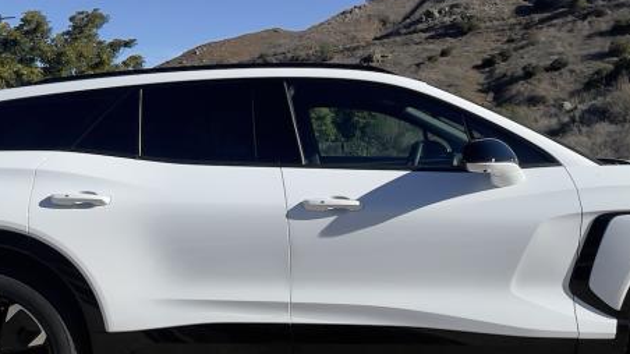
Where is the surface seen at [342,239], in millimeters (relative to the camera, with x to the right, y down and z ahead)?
(120, 267, 3625)

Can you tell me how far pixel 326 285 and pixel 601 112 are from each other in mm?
20731

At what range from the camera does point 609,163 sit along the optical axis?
13.0ft

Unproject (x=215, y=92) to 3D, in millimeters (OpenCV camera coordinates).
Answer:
(-477, -407, 3956)

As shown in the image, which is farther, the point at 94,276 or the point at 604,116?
the point at 604,116

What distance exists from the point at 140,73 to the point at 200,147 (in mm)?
546

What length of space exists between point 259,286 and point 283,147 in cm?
64

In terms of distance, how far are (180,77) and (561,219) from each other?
1897 millimetres

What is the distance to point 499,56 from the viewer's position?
40.5m

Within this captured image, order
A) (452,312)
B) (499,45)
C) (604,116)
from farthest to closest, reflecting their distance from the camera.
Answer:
(499,45)
(604,116)
(452,312)

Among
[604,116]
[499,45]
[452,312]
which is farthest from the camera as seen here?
[499,45]

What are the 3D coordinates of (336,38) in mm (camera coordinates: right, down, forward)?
(1730, -11020, 64964)

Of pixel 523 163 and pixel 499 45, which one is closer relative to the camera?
pixel 523 163

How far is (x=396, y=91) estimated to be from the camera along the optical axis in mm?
3948

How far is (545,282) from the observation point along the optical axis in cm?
364

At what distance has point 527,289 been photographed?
11.9 ft

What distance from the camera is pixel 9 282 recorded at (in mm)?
3694

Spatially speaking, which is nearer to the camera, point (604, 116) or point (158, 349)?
point (158, 349)

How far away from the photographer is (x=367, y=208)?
364 centimetres

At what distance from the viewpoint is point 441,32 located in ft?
180

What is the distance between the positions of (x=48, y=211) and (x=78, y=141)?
0.38 meters

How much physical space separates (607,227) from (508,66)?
35.7 meters

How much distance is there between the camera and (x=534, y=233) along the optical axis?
3.62 metres
